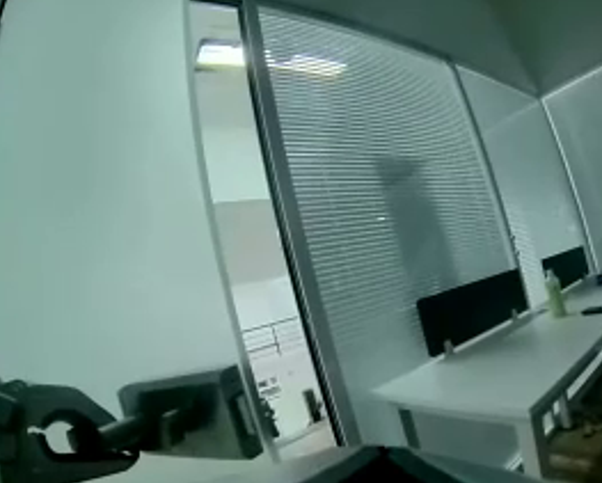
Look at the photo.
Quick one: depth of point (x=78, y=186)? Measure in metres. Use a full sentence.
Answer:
Point (x=78, y=186) appears at a camera distance of 0.904 metres.
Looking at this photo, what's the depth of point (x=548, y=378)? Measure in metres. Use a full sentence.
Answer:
From the lens, point (x=548, y=378) is about 0.648 metres away.
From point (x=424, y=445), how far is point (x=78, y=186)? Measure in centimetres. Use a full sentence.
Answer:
The straight-line distance between point (x=424, y=445) and point (x=78, y=186) is 138.7 centimetres.
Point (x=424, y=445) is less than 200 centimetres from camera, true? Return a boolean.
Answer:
True
